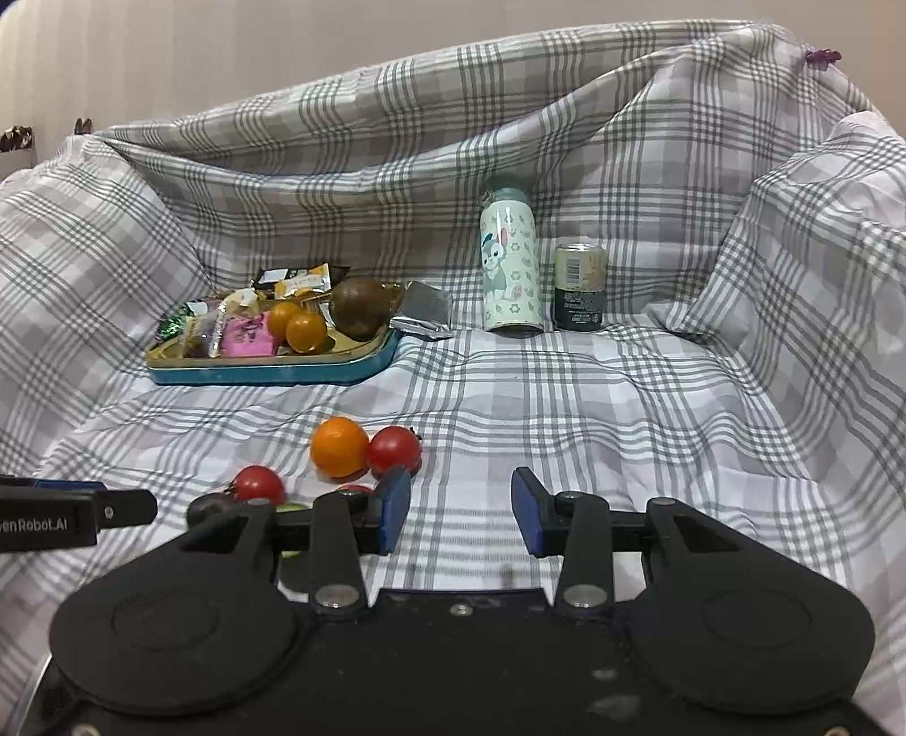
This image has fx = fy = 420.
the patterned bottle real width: 6.4 centimeters
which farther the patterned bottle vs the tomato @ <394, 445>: The patterned bottle
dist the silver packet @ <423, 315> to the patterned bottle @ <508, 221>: 14.4 centimeters
